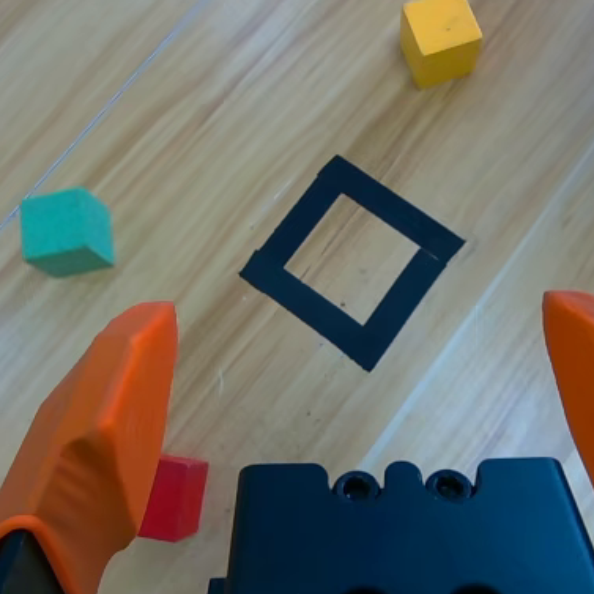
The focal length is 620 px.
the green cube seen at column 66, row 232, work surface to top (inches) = 1.6
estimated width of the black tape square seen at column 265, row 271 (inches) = 3.9
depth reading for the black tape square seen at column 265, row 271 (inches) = 15.5
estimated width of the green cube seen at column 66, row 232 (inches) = 2.1
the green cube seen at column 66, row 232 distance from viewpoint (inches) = 14.5
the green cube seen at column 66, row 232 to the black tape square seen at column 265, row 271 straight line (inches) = 4.8
